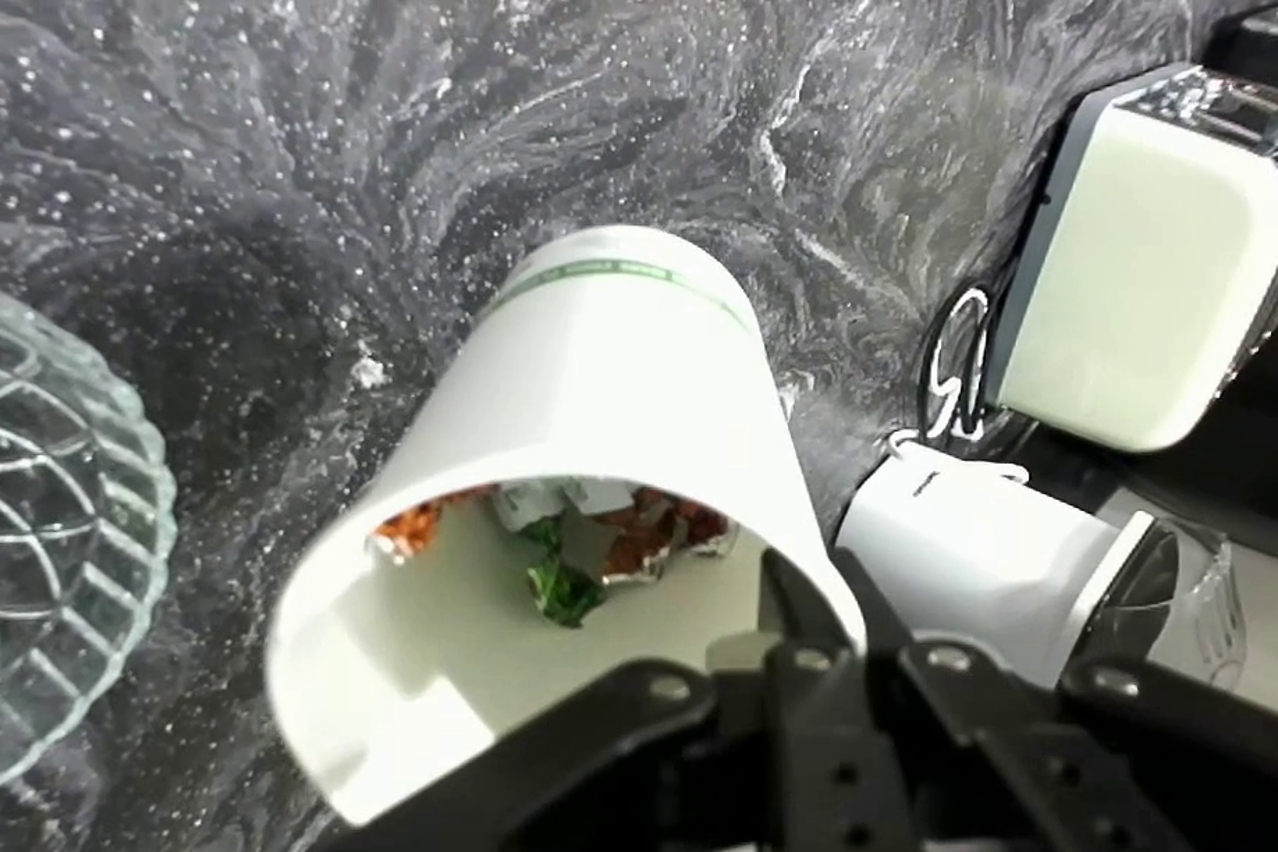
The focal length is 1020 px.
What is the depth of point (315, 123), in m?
0.283
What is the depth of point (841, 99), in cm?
50.1
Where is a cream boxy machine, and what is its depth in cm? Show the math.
Location: (1167, 277)
Opposite edges: (1097, 442), (1240, 80)
Size in the image = sqrt((1240 - 1097)^2 + (442 - 80)^2) = 389 px
True size: about 31.9 cm
Distance from the camera = focal length * true size / size in the image = 1020 * 31.9 / 389 = 83.6 cm
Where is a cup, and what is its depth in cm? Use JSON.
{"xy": [617, 389], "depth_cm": 14.7}
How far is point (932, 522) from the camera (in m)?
0.761
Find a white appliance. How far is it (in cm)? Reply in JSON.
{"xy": [965, 558], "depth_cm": 74.1}
